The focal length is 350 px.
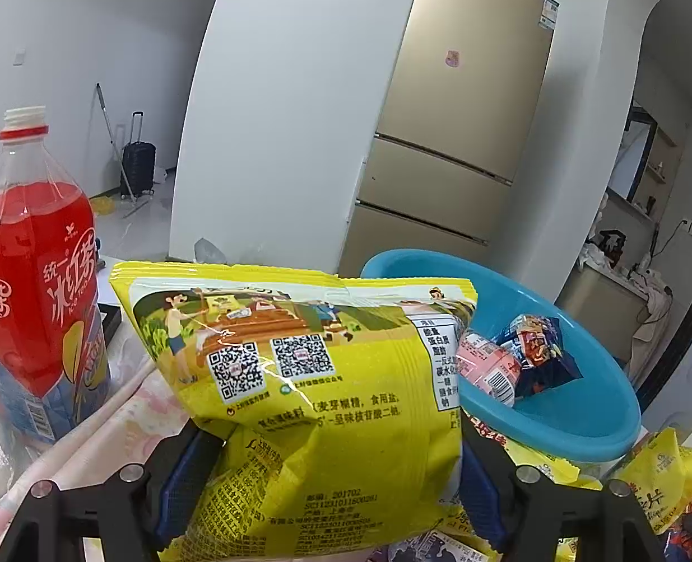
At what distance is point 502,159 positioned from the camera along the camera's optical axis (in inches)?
42.67

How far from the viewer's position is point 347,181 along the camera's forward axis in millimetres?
1655

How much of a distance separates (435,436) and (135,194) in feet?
10.92

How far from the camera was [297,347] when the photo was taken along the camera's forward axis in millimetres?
76

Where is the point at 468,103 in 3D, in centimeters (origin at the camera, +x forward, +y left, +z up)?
(101.1, -42.0, 61.1)

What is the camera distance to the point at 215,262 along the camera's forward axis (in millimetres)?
1587

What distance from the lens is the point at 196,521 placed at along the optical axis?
2.86 inches

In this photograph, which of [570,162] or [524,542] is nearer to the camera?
[524,542]

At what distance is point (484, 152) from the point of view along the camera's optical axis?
3.540 ft

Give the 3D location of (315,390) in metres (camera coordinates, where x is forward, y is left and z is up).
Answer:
(0.070, 0.006, -0.023)

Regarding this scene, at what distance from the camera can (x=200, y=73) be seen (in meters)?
1.40

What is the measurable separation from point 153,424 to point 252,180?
1623mm

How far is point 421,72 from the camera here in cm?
97.9

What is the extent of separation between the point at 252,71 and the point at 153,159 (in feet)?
6.12

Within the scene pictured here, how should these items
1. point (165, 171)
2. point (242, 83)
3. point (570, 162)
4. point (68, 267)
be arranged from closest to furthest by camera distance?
1. point (68, 267)
2. point (570, 162)
3. point (242, 83)
4. point (165, 171)

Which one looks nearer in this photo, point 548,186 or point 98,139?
point 548,186

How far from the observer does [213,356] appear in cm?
7.1

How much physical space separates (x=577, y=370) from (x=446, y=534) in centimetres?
25.9

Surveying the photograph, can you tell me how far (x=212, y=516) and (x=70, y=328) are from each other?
0.510 ft

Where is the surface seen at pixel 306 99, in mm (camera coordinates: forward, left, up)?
(1479, 179, 876)

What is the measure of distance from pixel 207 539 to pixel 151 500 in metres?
0.03

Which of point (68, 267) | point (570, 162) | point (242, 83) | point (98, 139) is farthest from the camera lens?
point (98, 139)

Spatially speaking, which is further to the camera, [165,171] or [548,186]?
[165,171]
